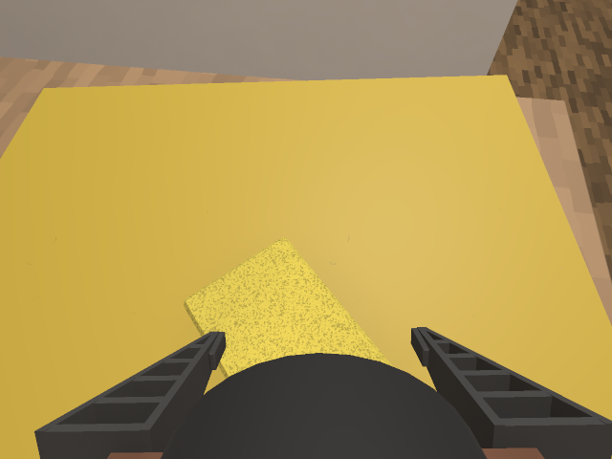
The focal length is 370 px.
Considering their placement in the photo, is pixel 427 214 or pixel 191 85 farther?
pixel 191 85

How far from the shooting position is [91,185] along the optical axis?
282mm

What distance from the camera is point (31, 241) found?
258 mm

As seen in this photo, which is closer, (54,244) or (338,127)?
(54,244)

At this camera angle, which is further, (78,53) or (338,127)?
(78,53)

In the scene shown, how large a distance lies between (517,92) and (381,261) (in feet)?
4.142

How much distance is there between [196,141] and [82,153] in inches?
3.68

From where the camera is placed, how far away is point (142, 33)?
0.634 meters

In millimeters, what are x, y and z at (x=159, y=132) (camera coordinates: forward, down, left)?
(310, -82, 123)

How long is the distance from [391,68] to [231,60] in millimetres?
275

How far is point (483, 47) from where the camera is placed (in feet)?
1.786

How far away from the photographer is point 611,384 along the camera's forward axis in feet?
0.630

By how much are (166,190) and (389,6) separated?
1.437 ft

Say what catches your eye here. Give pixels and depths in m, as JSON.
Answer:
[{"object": "sponge", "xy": [275, 312], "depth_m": 0.181}]

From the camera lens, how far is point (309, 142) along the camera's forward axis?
295 mm

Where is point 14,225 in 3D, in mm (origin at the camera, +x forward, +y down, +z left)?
(266, -3, 210)

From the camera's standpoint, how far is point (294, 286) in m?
0.188

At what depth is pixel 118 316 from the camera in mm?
225
